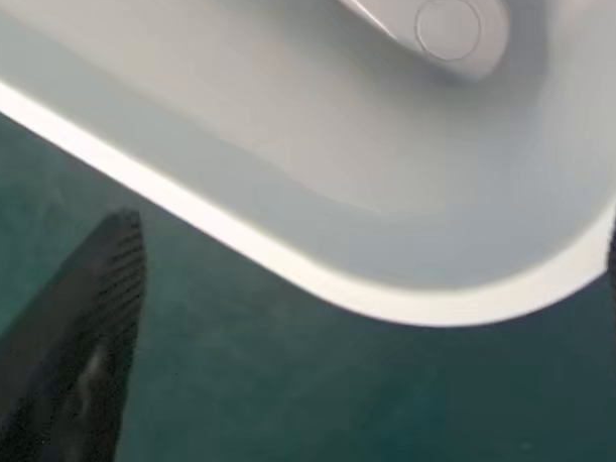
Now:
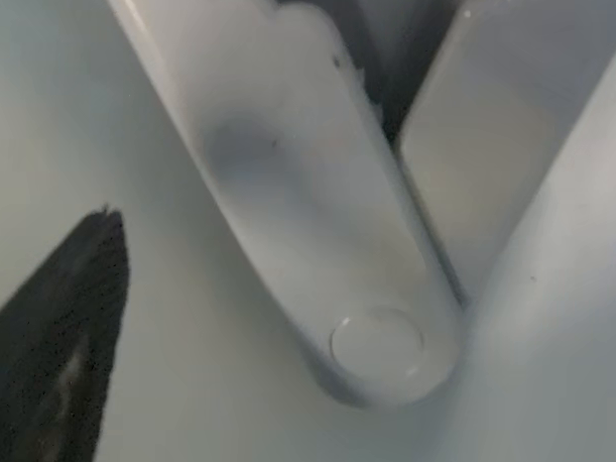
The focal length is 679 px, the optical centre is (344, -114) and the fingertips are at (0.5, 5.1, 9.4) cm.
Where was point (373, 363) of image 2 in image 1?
[453, 44]
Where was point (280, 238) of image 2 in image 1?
out of view
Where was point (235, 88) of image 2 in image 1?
out of view
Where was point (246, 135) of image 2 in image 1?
out of view
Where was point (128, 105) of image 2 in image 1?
out of view
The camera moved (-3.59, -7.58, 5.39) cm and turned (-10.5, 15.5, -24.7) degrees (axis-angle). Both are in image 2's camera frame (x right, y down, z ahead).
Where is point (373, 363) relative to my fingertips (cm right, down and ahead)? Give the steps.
Match in image 1: (453, 44)
Lens distortion: small
Corrected for the turn = (453, 44) rotated by (10.5, -15.5, 24.7) degrees = (225, -88)
Disparity in y = -88 - 363 = -451 px
Pixels from centre = -88 - (-114) = 26 px
Depth = (focal length * move down - pixels from centre * move ahead) / disparity = (679 * (-7.58) - 26 * 5.39) / (-451) = (-5146.82 - 140.14) / (-451) = -5286.96 / (-451) = 11.7 cm
Right of the camera ~ 0.5 cm
Down from the camera ~ 7.7 cm
From the fingertips = (right, down, depth) - fingertips = (0.5, 7.7, 11.7) - (0.5, 5.1, 9.4) = (0.0, 2.6, 2.3) cm
Between the fingers? no
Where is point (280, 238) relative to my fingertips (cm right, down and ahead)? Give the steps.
Match in image 1: out of view, so can't triangulate
Estimated depth ~ 11.2 cm
Right of the camera ~ -1.0 cm
Down from the camera ~ 5.4 cm
From the fingertips = (right, down, depth) - fingertips = (-1.0, 5.4, 11.2) - (0.5, 5.1, 9.4) = (-1.5, 0.3, 1.8) cm
Between the fingers? maybe
